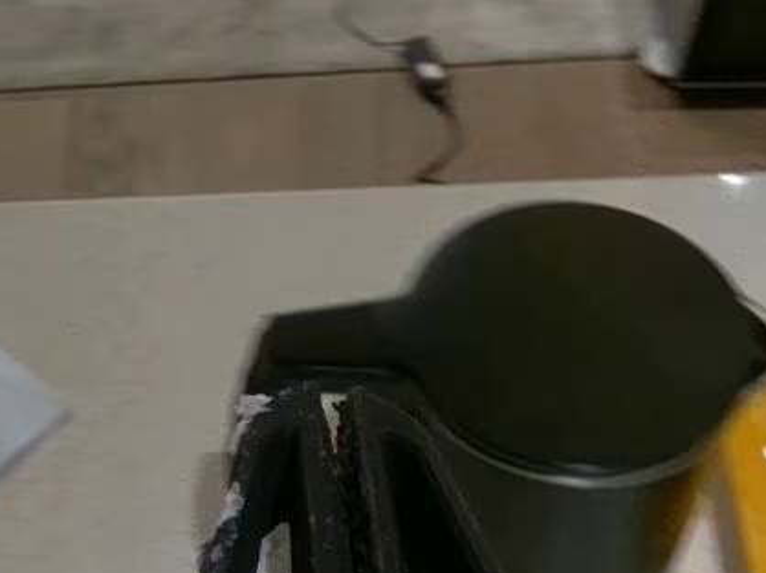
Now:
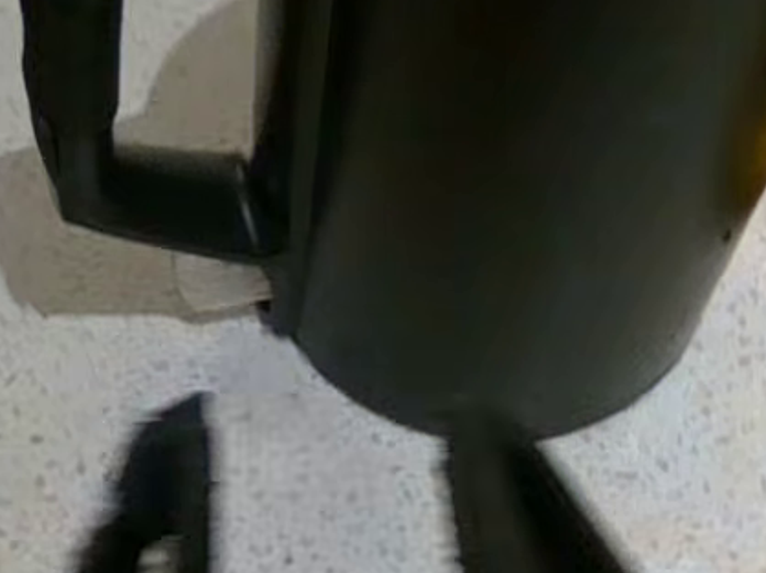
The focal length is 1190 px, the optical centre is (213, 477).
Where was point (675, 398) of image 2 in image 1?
out of view
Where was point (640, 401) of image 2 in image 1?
out of view
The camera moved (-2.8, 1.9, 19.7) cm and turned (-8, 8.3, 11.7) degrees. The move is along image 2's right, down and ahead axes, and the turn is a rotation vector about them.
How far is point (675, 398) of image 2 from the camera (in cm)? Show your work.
Match in image 1: out of view, so can't triangulate
Estimated depth ≈ 34.0 cm
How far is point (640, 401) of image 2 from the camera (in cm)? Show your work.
Match in image 1: out of view, so can't triangulate
Estimated depth ≈ 34.1 cm
